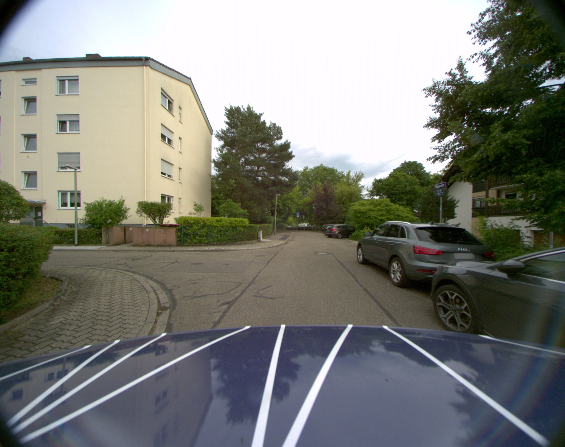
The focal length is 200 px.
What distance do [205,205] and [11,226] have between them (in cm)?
1866

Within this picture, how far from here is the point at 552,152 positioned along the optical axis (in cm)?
742

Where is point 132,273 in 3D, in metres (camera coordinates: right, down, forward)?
(-4.90, 1.53, 6.42)

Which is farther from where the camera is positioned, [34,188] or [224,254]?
[34,188]

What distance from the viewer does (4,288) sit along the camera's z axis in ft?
8.08

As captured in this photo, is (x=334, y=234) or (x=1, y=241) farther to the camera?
(x=334, y=234)

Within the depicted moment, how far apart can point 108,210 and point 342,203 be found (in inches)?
1395

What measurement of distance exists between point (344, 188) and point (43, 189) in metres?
36.5

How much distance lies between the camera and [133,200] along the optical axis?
14289 mm

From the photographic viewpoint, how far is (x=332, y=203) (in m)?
34.5

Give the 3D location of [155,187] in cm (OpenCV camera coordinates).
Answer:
(-982, -291, 1527)

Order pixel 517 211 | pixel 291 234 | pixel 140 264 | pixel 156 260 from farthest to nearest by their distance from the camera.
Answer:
pixel 291 234 > pixel 156 260 > pixel 140 264 > pixel 517 211

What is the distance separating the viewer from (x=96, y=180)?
14401 mm

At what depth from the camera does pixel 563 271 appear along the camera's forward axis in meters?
1.70

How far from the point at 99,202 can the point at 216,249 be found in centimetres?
1060

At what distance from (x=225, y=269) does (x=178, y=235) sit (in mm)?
6161

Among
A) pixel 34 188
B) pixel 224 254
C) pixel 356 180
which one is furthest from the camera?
pixel 356 180

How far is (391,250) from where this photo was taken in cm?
496

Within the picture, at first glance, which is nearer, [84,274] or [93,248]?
[84,274]

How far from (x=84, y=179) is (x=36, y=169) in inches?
152

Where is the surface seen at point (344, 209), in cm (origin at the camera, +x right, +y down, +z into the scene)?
(1106, -289, 3589)

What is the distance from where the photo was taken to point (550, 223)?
418 cm

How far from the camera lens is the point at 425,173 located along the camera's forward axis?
41.0 metres
